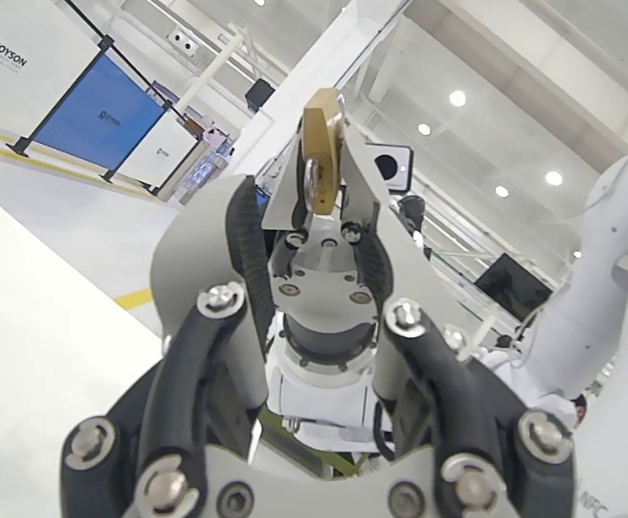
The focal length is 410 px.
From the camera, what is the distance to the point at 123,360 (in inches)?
21.24

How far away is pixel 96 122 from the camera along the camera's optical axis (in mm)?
3638

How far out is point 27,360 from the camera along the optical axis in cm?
41.4

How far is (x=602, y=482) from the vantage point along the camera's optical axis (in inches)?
7.58

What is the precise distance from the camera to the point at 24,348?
1.402 ft

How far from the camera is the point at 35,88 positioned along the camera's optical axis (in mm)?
2814

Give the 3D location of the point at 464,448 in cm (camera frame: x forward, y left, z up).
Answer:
(6.9, -2.5, -3.2)

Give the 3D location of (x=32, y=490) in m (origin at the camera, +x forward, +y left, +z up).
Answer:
(0.306, 0.206, -0.170)

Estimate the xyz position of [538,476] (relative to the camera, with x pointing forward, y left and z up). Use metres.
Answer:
(0.070, -0.039, -0.038)

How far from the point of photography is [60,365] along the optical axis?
0.445 m

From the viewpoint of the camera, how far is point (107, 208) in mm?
3373

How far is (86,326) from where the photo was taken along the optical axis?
543 mm
